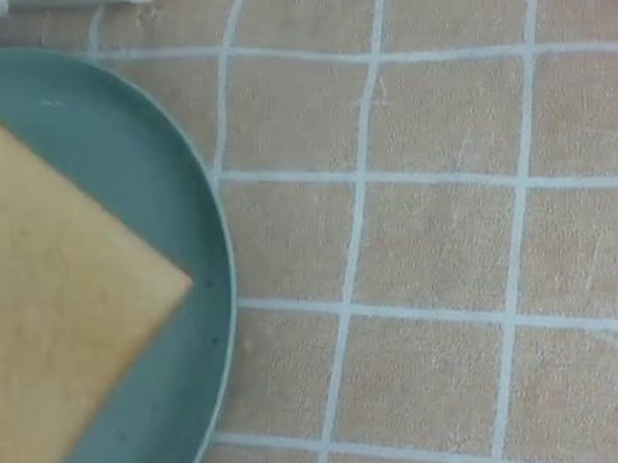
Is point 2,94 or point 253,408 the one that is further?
point 2,94

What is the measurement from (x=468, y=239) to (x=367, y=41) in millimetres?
72

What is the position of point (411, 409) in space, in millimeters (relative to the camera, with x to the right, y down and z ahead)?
(28, 49, 356)

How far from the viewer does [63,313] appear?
12.69 inches

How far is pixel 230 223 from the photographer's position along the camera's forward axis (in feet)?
1.29

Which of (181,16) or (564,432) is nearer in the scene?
(564,432)

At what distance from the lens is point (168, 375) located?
0.38 meters

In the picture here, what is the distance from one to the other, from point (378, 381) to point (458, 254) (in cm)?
4.2

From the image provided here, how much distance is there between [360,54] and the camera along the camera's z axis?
1.289 ft

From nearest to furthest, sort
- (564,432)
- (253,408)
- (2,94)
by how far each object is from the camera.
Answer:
(564,432) → (253,408) → (2,94)

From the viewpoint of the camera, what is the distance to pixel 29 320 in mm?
319

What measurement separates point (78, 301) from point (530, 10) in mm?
157

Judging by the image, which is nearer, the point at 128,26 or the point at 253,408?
the point at 253,408

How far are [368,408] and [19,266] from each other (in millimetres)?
106

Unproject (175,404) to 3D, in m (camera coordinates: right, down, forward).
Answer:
(-0.039, 0.050, 0.376)

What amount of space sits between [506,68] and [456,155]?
0.097 feet

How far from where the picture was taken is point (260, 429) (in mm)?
371

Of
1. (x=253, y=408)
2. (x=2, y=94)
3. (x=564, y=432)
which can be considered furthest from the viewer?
(x=2, y=94)

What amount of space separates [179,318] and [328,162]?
0.07m

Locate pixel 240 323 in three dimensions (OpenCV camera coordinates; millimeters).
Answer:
(-20, 27, 382)

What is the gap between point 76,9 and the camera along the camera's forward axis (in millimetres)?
431

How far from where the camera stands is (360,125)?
386mm

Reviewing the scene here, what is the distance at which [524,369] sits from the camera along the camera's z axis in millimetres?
348
